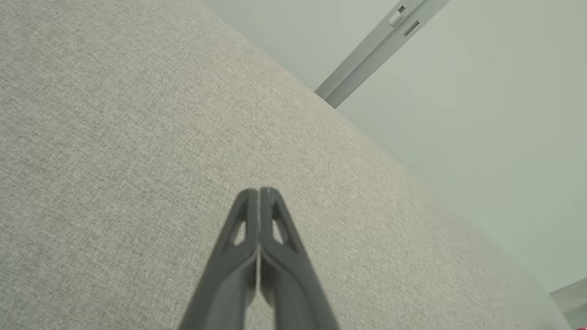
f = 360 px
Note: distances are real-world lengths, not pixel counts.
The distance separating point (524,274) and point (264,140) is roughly 55.0 cm.
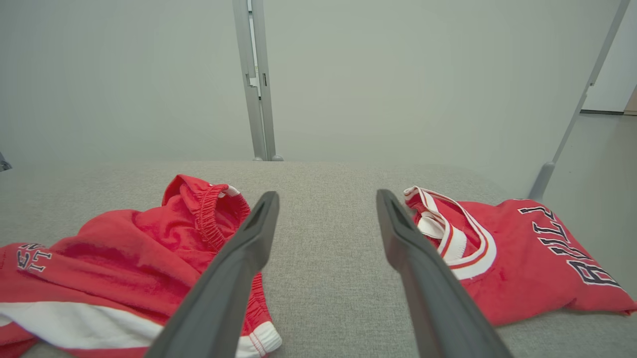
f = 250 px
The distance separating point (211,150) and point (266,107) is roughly 24.4 cm.
